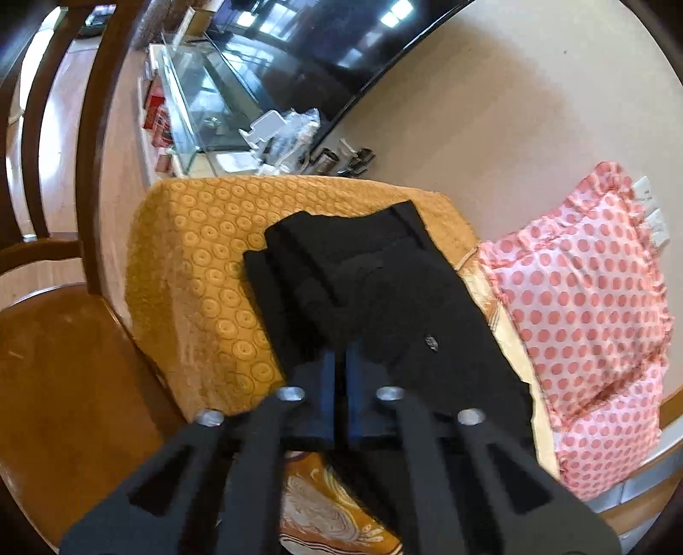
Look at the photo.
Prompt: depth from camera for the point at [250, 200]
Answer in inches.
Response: Approximately 6.2in.

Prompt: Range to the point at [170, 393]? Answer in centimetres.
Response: Approximately 32.0cm.

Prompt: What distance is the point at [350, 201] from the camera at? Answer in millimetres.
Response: Approximately 238mm.

